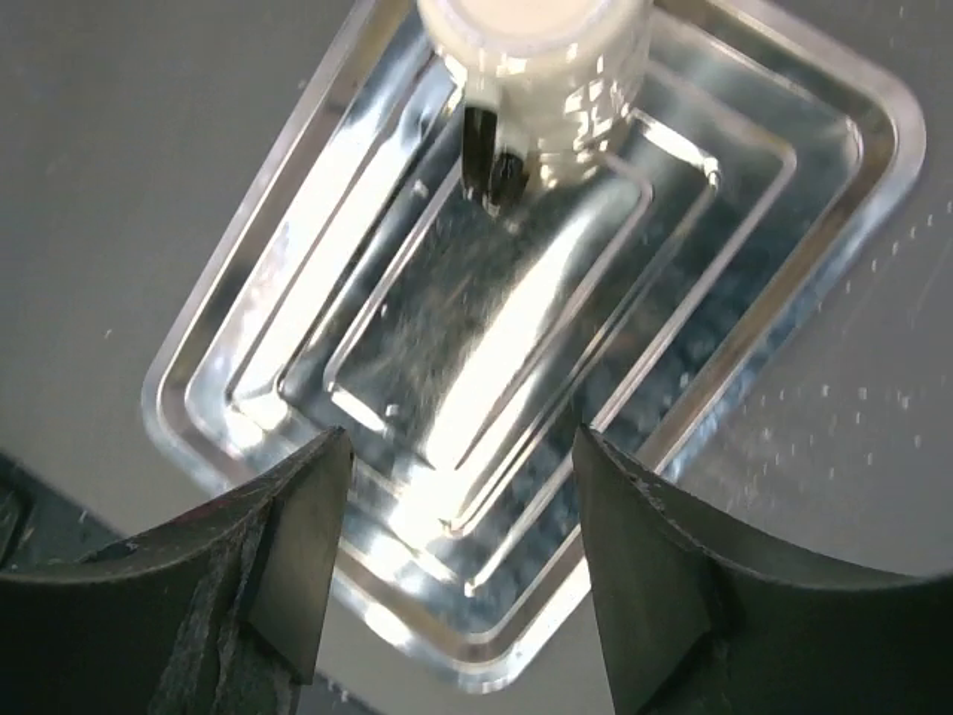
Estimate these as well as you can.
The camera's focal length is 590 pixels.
> Am I to the right of the mug at [544, 60], meaning I should slide left? Write 1 for yes and 0 for no.
0
